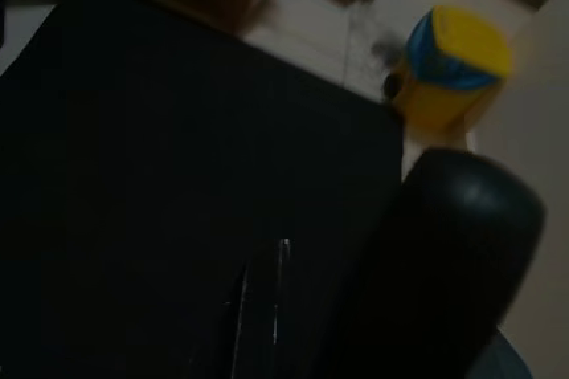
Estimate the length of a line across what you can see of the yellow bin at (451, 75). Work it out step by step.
Actual span ≈ 23.9 cm
Opposite edges: (407, 43), (487, 102)
Span in the image = √((487 - 407)² + (102 - 43)²) = 99 px
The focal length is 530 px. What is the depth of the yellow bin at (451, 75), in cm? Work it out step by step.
Distance = focal length · actual span / span in the image = 530 · 23.9 / 99 = 127.9 cm
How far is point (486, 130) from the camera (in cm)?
124.3
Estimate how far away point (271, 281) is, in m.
0.089
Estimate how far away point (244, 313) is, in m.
0.080
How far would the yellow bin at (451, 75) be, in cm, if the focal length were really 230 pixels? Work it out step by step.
Distance = focal length · actual span / span in the image = 230 · 23.9 / 99 = 55.5 cm
